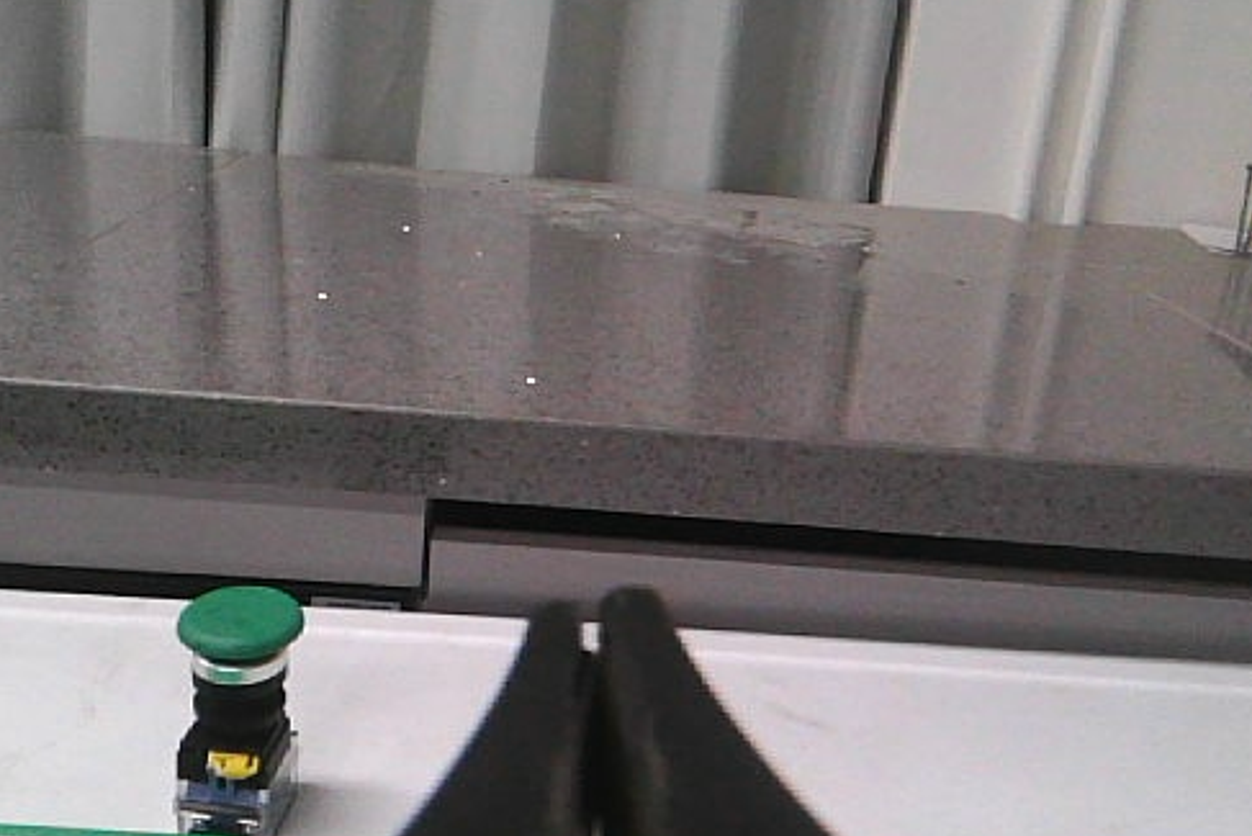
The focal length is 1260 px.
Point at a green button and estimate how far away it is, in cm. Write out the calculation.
Location: (240, 621)
Opposite edges: (178, 625), (302, 625)
Size in the image = 302 − 178 = 124 px
Physical size ≈ 3.7 cm
Depth = focal length × physical size / size in the image = 1260 × 3.7 / 124 = 37.6 cm
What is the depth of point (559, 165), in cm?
115.9
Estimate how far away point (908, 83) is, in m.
1.13
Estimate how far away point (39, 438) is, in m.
0.53
